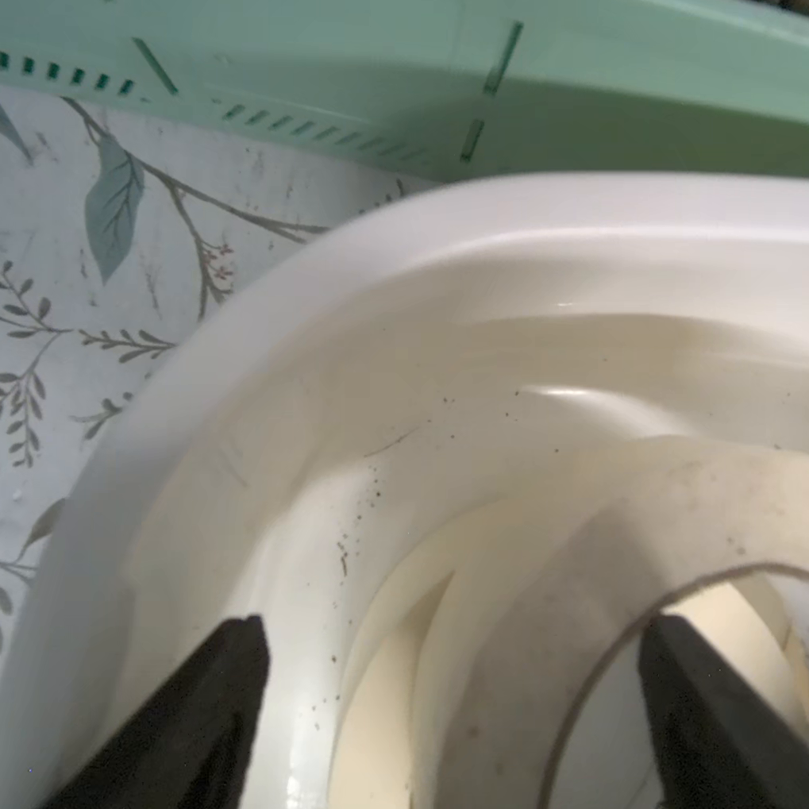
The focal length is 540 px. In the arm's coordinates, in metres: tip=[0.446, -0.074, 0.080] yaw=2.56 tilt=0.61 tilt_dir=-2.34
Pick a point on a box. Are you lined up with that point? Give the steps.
Box: pixel (426, 259)
Where the gripper would land if it went straight down: (420, 553)
Gap right in the picture: about -0.005 m
Gap up in the picture: about 0.059 m
Picture right, in the arm's axes = (cos(yaw), sin(yaw)) = (cos(2.56), sin(2.56)) = (-0.836, 0.549)
Picture up, in the arm's axes = (-sin(yaw), cos(yaw)) = (-0.549, -0.836)
Move = gap right * picture right + gap up * picture up = -0.005 * (-0.836, 0.549) + 0.059 * (-0.549, -0.836) = (-0.028, -0.052) m
New position = tip + move = (0.446, -0.074) + (-0.028, -0.052) = (0.418, -0.126) m
Length of the move = sqrt((-0.028)^2 + (-0.052)^2) = 0.059 m
Lined up (within 0.02 m)? 0.059 >= 0.02, so no
